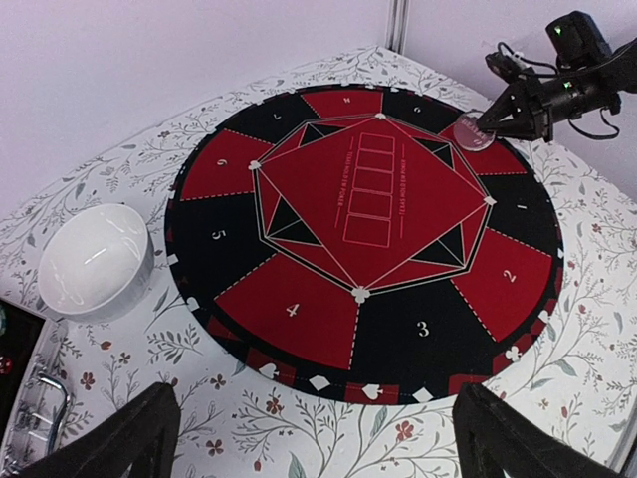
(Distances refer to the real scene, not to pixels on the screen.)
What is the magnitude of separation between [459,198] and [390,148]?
0.112 m

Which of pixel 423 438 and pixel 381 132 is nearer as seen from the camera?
pixel 423 438

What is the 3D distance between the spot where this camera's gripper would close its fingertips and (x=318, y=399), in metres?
0.169

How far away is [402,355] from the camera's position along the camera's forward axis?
263mm

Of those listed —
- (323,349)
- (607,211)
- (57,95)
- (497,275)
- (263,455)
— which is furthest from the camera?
(607,211)

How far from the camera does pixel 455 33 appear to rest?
0.564 m

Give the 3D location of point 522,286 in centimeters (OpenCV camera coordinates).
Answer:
(20.9, 5.3, 29.7)

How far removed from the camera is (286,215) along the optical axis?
1.164 feet

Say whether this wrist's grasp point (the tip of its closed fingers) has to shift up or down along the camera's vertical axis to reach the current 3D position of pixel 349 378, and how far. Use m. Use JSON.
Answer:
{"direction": "down", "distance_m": 0.063}

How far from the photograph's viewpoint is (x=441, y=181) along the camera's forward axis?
38.8 cm

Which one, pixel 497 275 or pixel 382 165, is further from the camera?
pixel 382 165

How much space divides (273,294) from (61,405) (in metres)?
0.228

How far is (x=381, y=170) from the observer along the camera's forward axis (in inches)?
15.62

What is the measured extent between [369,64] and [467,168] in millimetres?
321

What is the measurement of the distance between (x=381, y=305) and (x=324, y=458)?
0.456ft

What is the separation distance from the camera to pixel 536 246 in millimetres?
328

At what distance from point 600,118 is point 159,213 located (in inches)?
26.96

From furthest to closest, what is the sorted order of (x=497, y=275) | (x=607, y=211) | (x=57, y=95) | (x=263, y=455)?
(x=607, y=211) → (x=57, y=95) → (x=497, y=275) → (x=263, y=455)

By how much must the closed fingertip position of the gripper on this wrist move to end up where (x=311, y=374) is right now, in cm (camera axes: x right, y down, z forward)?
(-0.4, 6.0, 16.0)

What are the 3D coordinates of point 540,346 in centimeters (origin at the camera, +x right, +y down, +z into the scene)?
(21.3, 10.6, 26.0)

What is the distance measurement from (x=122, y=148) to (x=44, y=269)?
0.258 metres

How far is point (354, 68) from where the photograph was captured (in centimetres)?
58.0

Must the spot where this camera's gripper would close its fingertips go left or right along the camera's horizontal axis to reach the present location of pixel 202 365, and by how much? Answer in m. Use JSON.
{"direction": "left", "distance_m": 0.094}

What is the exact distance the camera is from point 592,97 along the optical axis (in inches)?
11.88

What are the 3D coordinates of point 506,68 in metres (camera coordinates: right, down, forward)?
(0.266, -0.231, 0.383)

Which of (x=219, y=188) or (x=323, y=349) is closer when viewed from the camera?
(x=323, y=349)

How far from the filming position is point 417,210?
35.8 cm
